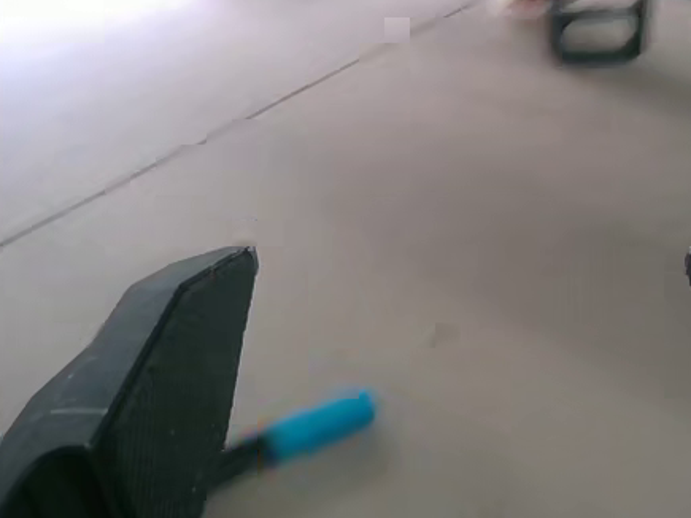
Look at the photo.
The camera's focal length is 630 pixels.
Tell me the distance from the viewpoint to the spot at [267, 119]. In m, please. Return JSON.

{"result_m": 0.348}

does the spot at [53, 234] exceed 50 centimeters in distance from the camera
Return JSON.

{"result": false}

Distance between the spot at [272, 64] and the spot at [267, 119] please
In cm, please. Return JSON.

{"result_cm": 7.4}

